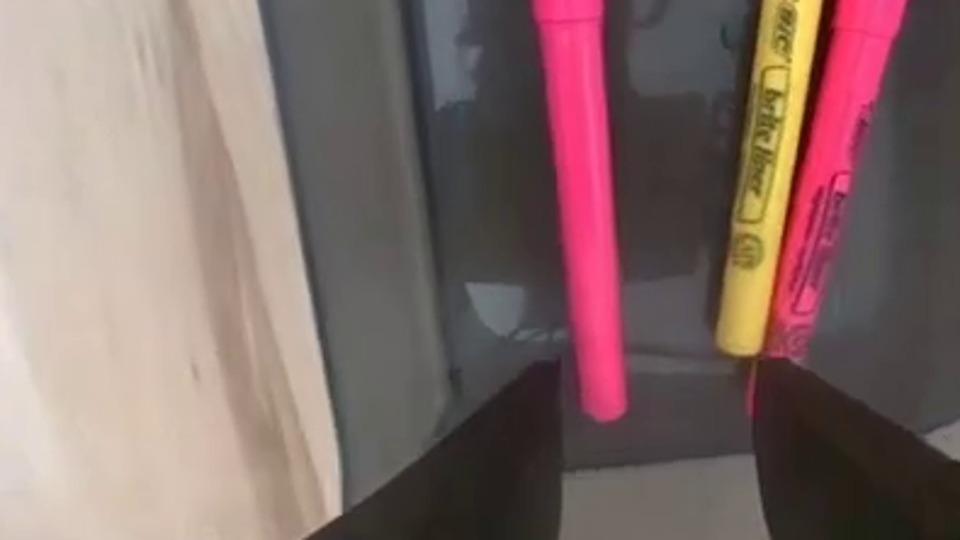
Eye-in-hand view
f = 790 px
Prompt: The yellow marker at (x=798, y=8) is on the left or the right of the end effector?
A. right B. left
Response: A.

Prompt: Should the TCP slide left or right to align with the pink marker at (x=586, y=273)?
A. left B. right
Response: A.

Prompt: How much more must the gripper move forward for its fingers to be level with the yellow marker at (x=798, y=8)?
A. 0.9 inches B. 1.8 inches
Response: B.

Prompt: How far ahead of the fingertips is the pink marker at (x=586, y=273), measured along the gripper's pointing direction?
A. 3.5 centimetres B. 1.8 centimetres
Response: A.

